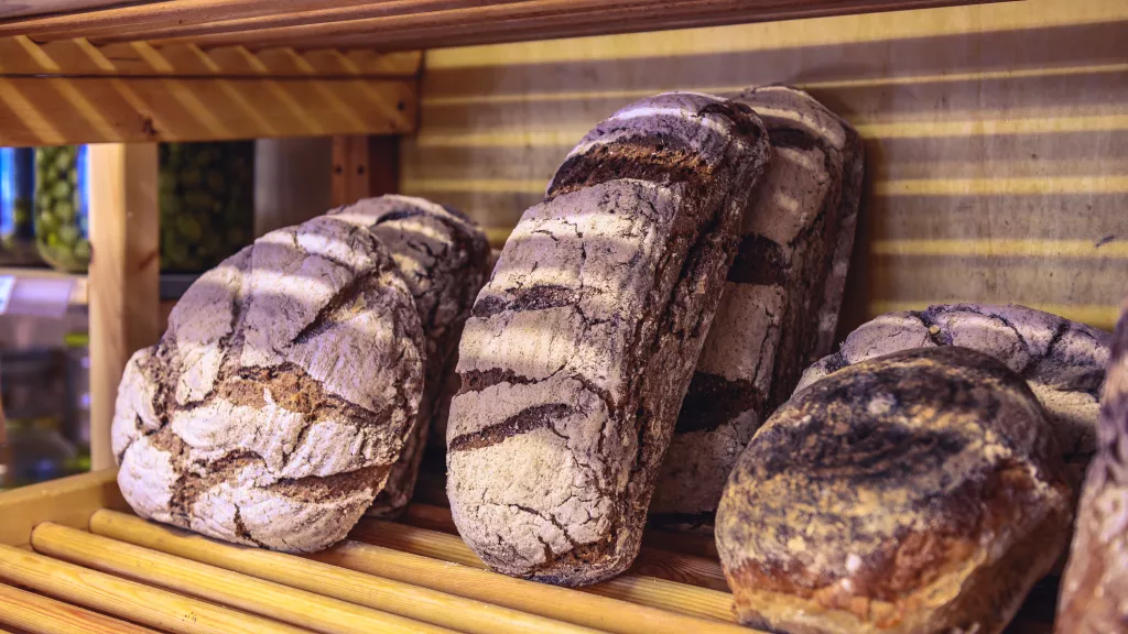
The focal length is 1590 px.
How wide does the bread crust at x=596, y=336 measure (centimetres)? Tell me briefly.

About 12.1 centimetres.

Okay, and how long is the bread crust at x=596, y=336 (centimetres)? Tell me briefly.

around 28.0 centimetres

